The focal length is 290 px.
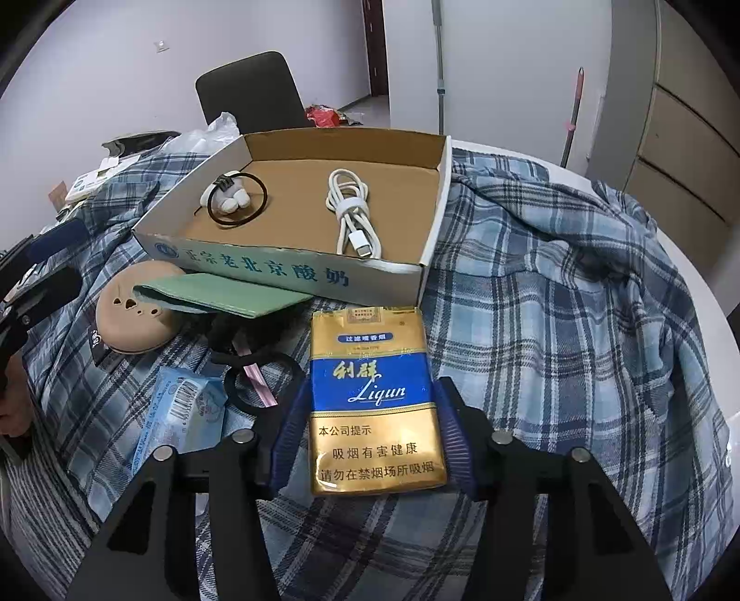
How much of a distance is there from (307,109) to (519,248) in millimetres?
2631

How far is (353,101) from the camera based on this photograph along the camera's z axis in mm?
2852

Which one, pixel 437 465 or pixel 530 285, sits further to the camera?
pixel 530 285

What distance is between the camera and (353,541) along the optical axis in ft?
0.296

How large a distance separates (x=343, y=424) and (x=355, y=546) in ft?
0.189

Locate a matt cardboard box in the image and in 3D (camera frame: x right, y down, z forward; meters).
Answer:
(296, 273), at (-0.039, -0.019, 0.150)

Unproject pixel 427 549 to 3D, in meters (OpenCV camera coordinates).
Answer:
(0.024, 0.099, 0.084)

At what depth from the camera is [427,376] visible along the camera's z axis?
116 millimetres

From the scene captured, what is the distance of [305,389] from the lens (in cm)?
10.9

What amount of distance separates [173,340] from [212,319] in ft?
0.107

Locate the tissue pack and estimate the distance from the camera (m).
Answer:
(181, 412), 0.101 m

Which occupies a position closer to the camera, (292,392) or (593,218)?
(292,392)

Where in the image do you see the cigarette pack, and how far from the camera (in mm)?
[373, 398], 111 mm

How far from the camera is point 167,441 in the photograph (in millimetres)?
92

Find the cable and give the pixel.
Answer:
(352,208)

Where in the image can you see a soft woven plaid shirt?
(546,287)

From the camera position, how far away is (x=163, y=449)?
2.42 inches

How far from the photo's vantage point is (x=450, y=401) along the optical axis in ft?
0.320

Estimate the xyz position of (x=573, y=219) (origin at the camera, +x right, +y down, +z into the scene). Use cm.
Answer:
(14.9, -6.5, 15.9)

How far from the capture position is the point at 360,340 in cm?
12.7

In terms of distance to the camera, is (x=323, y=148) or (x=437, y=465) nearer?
(x=437, y=465)

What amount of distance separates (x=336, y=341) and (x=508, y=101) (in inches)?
49.39
